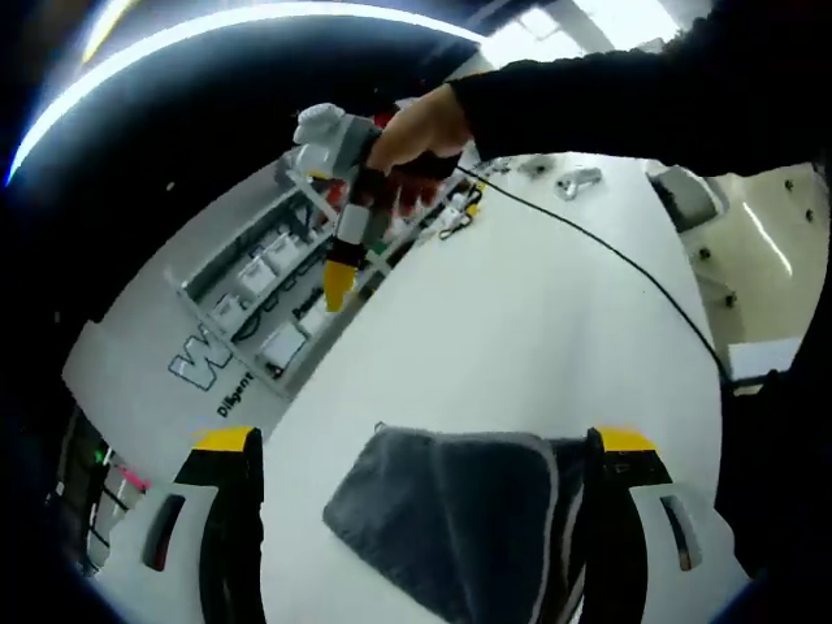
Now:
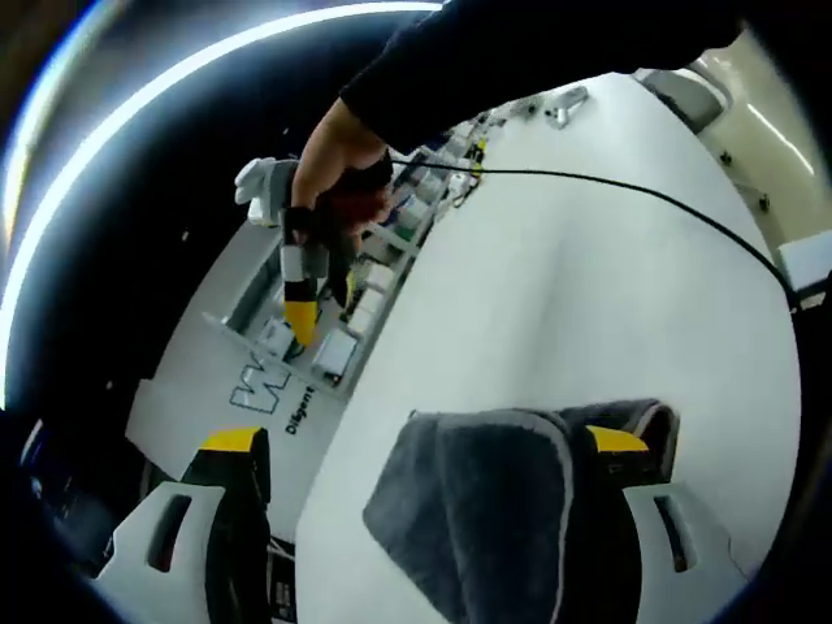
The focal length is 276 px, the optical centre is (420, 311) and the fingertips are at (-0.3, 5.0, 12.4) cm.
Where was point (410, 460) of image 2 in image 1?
[381, 467]
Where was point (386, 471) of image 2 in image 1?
[353, 474]
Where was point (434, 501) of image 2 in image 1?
[410, 505]
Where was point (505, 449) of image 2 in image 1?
[506, 463]
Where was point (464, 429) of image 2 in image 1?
[470, 444]
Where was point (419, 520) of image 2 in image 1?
[391, 522]
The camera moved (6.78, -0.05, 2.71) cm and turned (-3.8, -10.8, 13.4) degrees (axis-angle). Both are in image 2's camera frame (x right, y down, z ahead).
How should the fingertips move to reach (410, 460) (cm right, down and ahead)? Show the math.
Match in image 1: (381, 467)
Lens distortion: significant, but it mostly cancels in the depth
With the camera's turn undone = (381, 467) rotated by (3.8, 10.8, -13.4) degrees = (467, 443)
Shift in x = 467 - 410 = 57 px
Pixels from centre = 467 - 420 = 47 px
Depth = (focal length · move right - pixels from centre · move ahead) / shift = (276 · 6.78 - 47 · 2.71) / 57 = (1871.28 - 127.37) / 57 = 1743.91 / 57 = 30.6 cm
Right of the camera ≈ -1.3 cm
Down from the camera ≈ 18.6 cm
Offset = (right, down, depth) - fingertips = (-1.3, 18.6, 30.6) - (-0.3, 5.0, 12.4) = (-1.0, 13.6, 18.2) cm
Would closing now pinch that exact spot? no
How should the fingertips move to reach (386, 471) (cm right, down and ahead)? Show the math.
Match in image 1: (353, 474)
Lens distortion: significant, but it mostly cancels in the depth
With the camera's turn undone = (353, 474) rotated by (3.8, 10.8, -13.4) degrees = (442, 453)
Shift in x = 442 - 386 = 56 px
Pixels from centre = 442 - 420 = 22 px
Depth = (focal length · move right - pixels from centre · move ahead) / shift = (276 · 6.78 - 22 · 2.71) / 56 = (1871.28 - 59.62) / 56 = 1811.66 / 56 = 32.4 cm
Right of the camera ≈ -4.5 cm
Down from the camera ≈ 21.5 cm
Offset = (right, down, depth) - fingertips = (-4.5, 21.5, 32.4) - (-0.3, 5.0, 12.4) = (-4.2, 16.5, 20.0) cm
Would closing now pinch that exact spot? no
